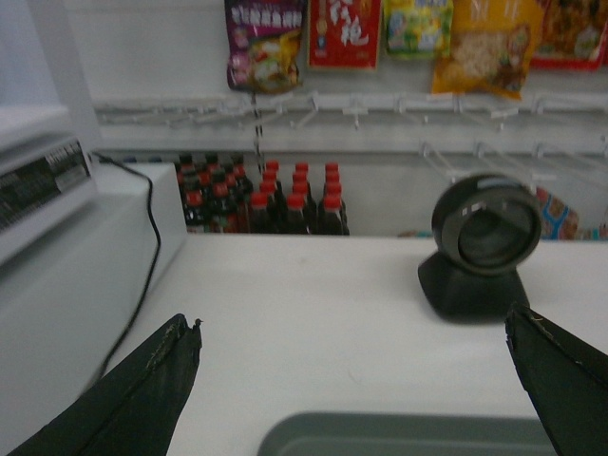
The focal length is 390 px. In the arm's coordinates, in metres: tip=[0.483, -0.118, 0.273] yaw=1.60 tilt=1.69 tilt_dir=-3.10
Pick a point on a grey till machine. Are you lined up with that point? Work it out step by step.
Grey till machine: at (57, 238)
Spot straight below the gripper: below the picture
Offset right in the picture ≈ -0.206 m
Offset up in the picture ≈ 0.197 m
Picture right, in the arm's axes = (cos(yaw), sin(yaw)) = (cos(1.60), sin(1.60)) = (-0.029, 1.000)
Picture up, in the arm's axes = (-sin(yaw), cos(yaw)) = (-1.000, -0.029)
Move = offset right × picture right + offset up × picture up = -0.206 × (-0.029, 1.000) + 0.197 × (-1.000, -0.029) = (-0.191, -0.212) m
New position = tip + move = (0.483, -0.118) + (-0.191, -0.212) = (0.292, -0.330) m
Length of the move = √((-0.191)² + (-0.212)²) = 0.285 m
Lined up (within 0.02 m)? 0.285 ≥ 0.02, so no
